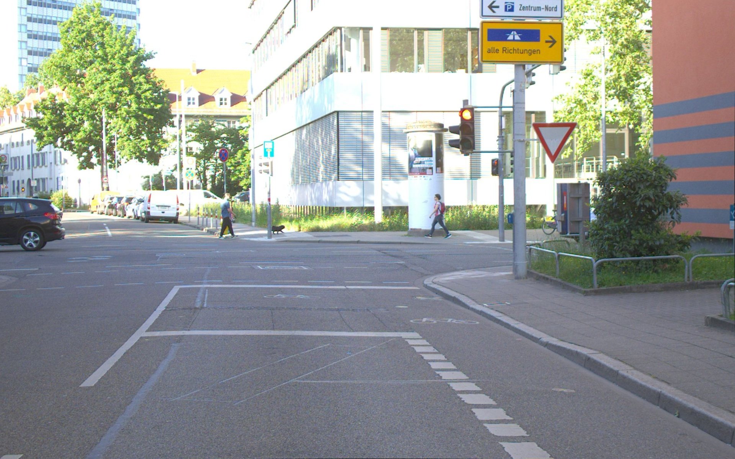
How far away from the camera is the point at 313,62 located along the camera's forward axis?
7342 cm

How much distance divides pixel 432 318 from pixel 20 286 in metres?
10.1

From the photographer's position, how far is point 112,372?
1167 centimetres

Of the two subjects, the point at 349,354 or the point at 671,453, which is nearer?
the point at 671,453

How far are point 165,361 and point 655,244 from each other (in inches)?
403

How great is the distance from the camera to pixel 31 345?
1451cm

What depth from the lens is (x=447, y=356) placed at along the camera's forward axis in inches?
520

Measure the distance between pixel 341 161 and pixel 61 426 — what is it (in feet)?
173

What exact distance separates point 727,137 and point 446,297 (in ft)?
25.4

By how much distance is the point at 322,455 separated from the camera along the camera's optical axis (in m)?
7.92

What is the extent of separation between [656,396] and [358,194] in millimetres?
48524

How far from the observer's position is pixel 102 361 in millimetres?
12487

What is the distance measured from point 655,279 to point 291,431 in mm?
12265

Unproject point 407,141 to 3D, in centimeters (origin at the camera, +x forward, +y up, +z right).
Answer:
(5916, 375, 190)

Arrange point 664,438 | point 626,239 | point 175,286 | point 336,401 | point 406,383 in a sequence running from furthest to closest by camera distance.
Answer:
point 175,286 → point 626,239 → point 406,383 → point 336,401 → point 664,438

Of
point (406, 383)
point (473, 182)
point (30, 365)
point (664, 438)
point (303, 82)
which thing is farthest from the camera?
point (303, 82)

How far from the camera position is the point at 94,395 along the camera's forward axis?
1030 cm

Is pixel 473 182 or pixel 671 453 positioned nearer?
pixel 671 453

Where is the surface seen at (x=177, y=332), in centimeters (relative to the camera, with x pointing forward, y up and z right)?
(1512, -123, -216)

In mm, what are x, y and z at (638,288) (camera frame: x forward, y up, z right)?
(19621, -940, 4087)

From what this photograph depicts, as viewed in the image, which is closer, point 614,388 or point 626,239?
point 614,388

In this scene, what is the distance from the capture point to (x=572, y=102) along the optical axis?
4974 centimetres

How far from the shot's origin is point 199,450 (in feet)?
26.3
